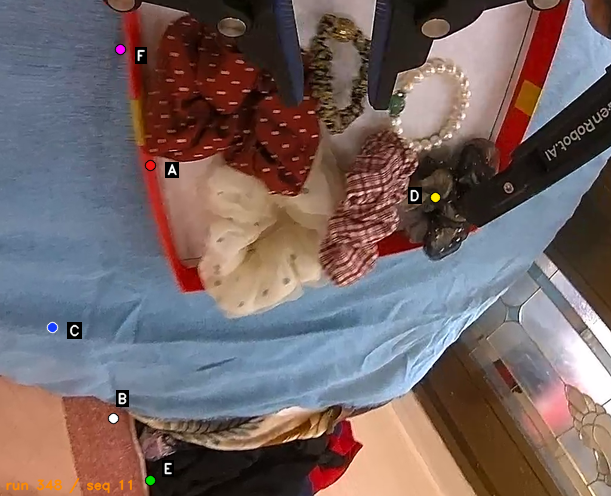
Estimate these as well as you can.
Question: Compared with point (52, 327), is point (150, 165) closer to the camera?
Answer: Yes.

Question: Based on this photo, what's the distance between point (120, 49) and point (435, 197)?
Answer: The Euclidean distance from point (120, 49) to point (435, 197) measures 0.215 meters.

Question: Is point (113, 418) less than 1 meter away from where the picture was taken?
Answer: Yes.

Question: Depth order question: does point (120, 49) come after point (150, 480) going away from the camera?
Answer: No.

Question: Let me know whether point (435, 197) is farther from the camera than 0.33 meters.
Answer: No.

